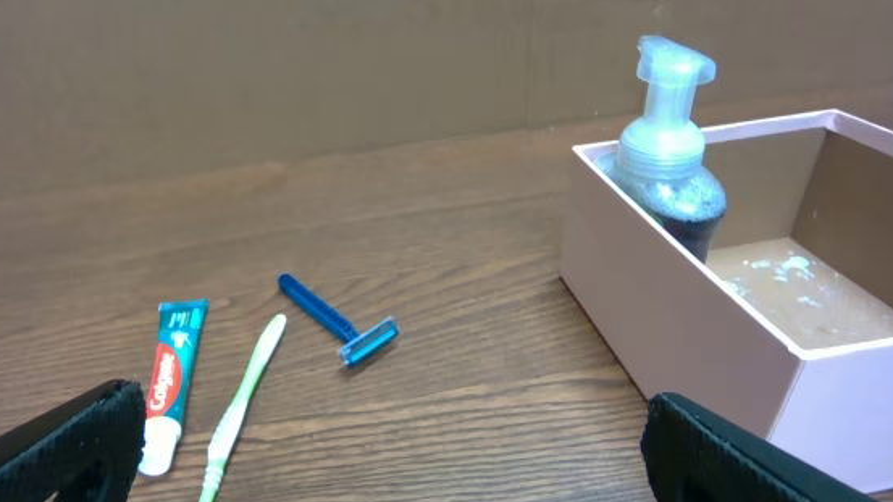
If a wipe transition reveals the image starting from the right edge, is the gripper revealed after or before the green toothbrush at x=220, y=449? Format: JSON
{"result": "before"}
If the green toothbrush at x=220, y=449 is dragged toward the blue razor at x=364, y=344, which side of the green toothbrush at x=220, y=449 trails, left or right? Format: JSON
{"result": "left"}
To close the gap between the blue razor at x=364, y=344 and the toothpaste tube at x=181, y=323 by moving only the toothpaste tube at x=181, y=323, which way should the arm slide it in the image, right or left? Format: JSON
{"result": "right"}
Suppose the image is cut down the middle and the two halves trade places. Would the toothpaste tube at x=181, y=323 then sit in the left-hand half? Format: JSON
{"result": "no"}
